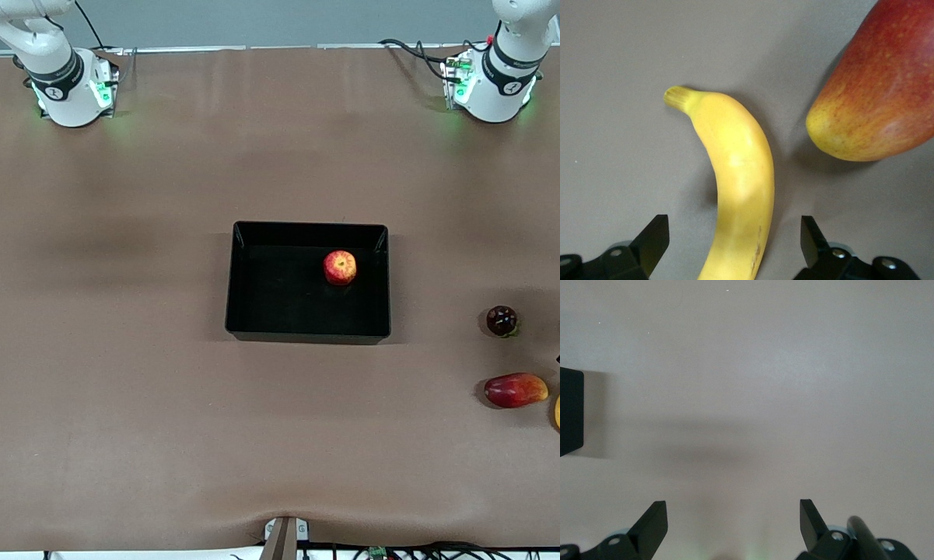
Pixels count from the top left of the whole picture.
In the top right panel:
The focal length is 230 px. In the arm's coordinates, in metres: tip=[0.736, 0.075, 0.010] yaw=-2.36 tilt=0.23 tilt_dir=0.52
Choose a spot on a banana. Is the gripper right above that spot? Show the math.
Banana: at (737, 181)
Where the gripper would land: (734, 227)
Gap right in the picture ≈ 0.011 m
Gap up in the picture ≈ 0.040 m
Picture right, in the arm's axes = (cos(yaw), sin(yaw)) = (cos(-2.36), sin(-2.36)) = (-0.710, -0.704)
Picture up, in the arm's axes = (-sin(yaw), cos(yaw)) = (0.704, -0.710)
Move = gap right · picture right + gap up · picture up = 0.011 · (-0.710, -0.704) + 0.040 · (0.704, -0.710) = (0.020, -0.036) m
New position = tip + move = (0.736, 0.075) + (0.020, -0.036) = (0.756, 0.039) m
Length of the move = √(0.020² + (-0.036)²) = 0.041 m
Lined up (within 0.02 m)? 0.041 ≥ 0.02, so no
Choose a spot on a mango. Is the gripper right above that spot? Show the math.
Mango: at (878, 87)
Where the gripper would land: (734, 227)
Gap right in the picture ≈ 0.082 m
Gap up in the picture ≈ 0.087 m
Picture right, in the arm's axes = (cos(yaw), sin(yaw)) = (cos(-2.36), sin(-2.36)) = (-0.710, -0.704)
Picture up, in the arm's axes = (-sin(yaw), cos(yaw)) = (0.704, -0.710)
Move = gap right · picture right + gap up · picture up = 0.082 · (-0.710, -0.704) + 0.087 · (0.704, -0.710) = (0.003, -0.119) m
New position = tip + move = (0.736, 0.075) + (0.003, -0.119) = (0.739, -0.044) m
Length of the move = √(0.003² + (-0.119)²) = 0.119 m
Lined up (within 0.02 m)? 0.119 ≥ 0.02, so no
